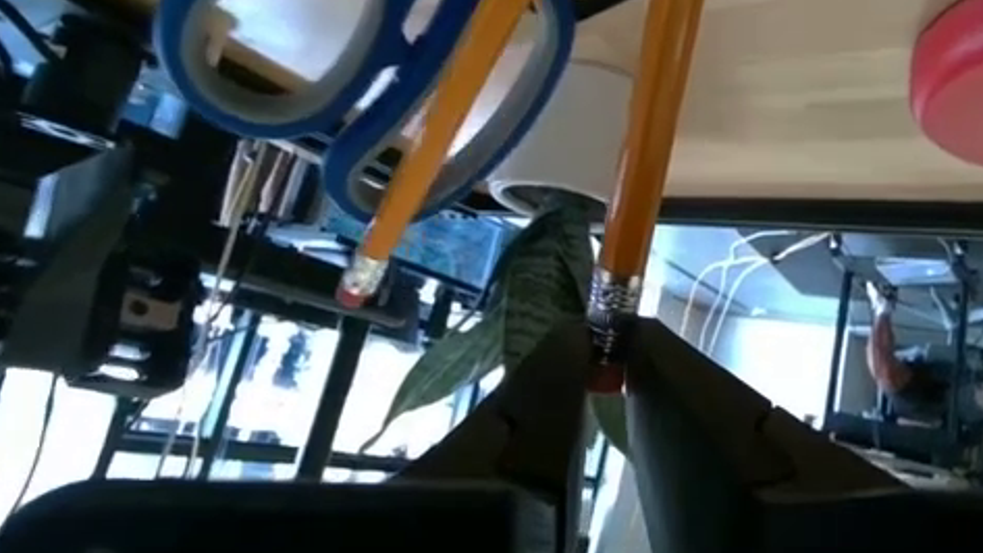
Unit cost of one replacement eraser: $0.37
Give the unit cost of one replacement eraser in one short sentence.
One replacement eraser costs $0.37.
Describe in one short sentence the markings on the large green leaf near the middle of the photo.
The leaf has darker bands running across its green surface.
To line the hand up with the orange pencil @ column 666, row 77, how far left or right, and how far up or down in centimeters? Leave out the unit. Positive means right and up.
(+0.8, +4.2)
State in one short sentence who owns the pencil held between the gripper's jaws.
I can't tell from the photo who owns that pencil.
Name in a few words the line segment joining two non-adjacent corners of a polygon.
A diagonal
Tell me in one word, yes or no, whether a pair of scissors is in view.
Yes
